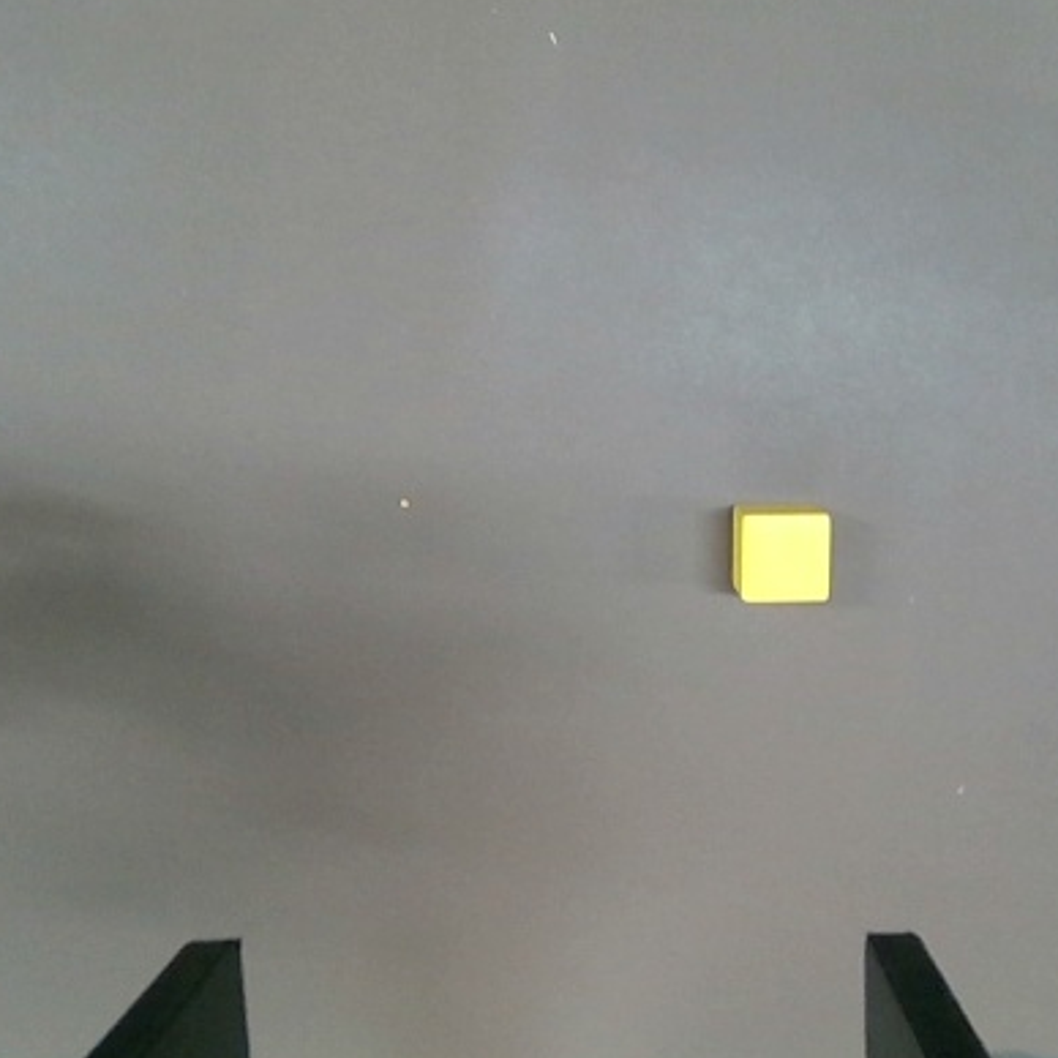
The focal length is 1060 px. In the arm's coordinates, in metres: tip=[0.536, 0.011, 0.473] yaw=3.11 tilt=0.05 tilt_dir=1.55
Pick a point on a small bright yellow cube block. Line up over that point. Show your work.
Small bright yellow cube block: at (778, 538)
Where the gripper would land: (599, 536)
Gap right in the picture ≈ 0.100 m
Gap up in the picture ≈ 0.004 m
Picture right, in the arm's axes = (cos(yaw), sin(yaw)) = (cos(3.11), sin(3.11)) = (-1.000, 0.032)
Picture up, in the arm's axes = (-sin(yaw), cos(yaw)) = (-0.032, -1.000)
Move = gap right × picture right + gap up × picture up = 0.100 × (-1.000, 0.032) + 0.004 × (-0.032, -1.000) = (-0.100, -0.001) m
New position = tip + move = (0.536, 0.011) + (-0.100, -0.001) = (0.436, 0.010) m
Distance to move = √((-0.100)² + (-0.001)²) = 0.100 m
Lined up before the move (within 0.02 m)? 0.100 ≥ 0.02, so no
